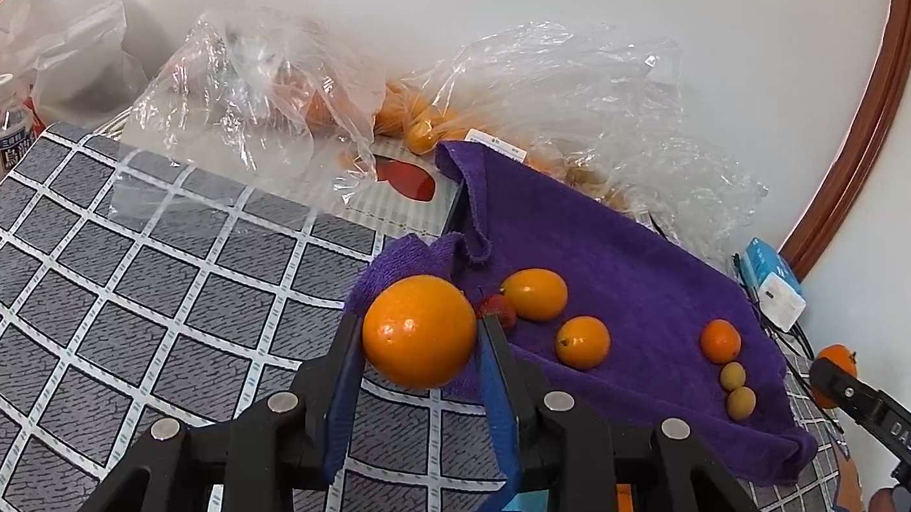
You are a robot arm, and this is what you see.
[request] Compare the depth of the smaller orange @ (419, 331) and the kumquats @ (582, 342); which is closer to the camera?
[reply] smaller orange
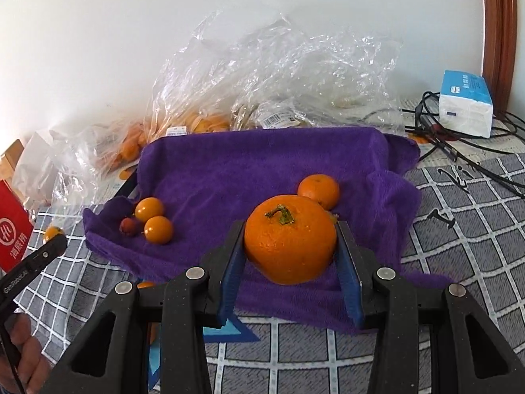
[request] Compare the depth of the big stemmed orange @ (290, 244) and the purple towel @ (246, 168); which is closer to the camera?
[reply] big stemmed orange
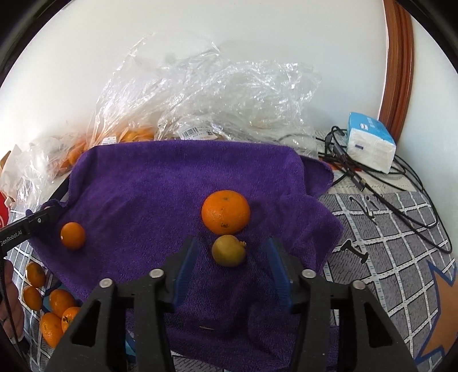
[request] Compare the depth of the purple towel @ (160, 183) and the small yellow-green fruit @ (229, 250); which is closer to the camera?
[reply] small yellow-green fruit
